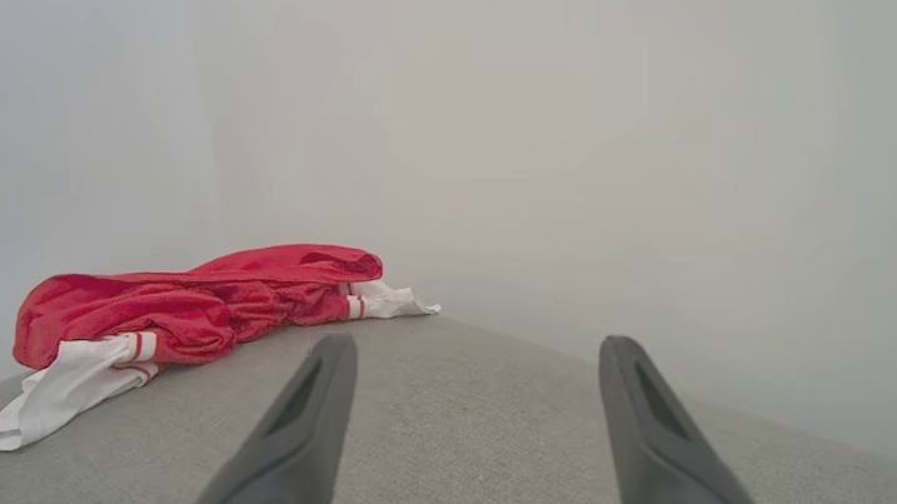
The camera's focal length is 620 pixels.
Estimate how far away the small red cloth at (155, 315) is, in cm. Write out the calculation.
True span ≈ 26.8 cm
Endpoints: (16, 334), (342, 290)
Span in the image = √((342 - 16)² + (334 - 290)²) = 329 px
Depth = focal length · true span / span in the image = 620 · 26.8 / 329 = 50.5 cm
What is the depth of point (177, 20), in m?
0.947
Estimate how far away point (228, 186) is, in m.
1.020
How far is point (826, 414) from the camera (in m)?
0.563
